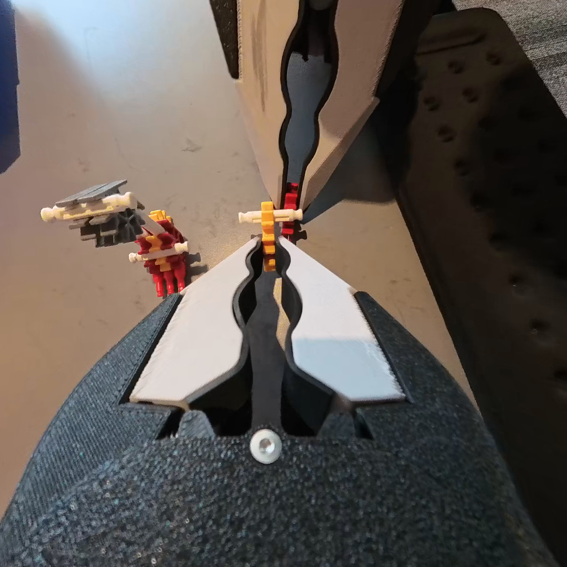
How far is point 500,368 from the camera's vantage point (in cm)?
13.2

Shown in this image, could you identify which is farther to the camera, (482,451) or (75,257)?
(75,257)

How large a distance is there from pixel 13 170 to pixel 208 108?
5.58 inches

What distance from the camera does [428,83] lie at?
0.160m

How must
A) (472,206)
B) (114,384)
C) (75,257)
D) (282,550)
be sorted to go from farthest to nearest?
(75,257), (472,206), (114,384), (282,550)

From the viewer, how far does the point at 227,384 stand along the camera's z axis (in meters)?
0.068

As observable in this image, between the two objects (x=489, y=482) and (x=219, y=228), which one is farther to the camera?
(x=219, y=228)

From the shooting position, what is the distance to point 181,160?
177mm

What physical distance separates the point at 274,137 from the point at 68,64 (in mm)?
199

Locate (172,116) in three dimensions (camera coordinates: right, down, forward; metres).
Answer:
(-0.078, -0.117, 0.183)

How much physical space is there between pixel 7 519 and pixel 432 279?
172 mm

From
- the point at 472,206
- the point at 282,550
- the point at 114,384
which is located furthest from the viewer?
the point at 472,206

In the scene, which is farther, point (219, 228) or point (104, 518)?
point (219, 228)

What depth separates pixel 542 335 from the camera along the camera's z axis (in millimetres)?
131

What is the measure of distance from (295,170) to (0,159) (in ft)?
0.679

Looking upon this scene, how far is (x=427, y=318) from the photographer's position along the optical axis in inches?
6.07

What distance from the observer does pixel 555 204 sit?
0.143 metres

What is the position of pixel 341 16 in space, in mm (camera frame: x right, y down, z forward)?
(22, -103, 102)

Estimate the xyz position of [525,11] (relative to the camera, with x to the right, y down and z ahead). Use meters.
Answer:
(0.941, -1.066, 1.069)

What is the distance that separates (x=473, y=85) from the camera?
0.521 ft

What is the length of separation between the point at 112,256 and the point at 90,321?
0.040 metres

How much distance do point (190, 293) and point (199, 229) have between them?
0.278 feet

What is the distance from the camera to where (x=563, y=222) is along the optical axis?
0.463 ft
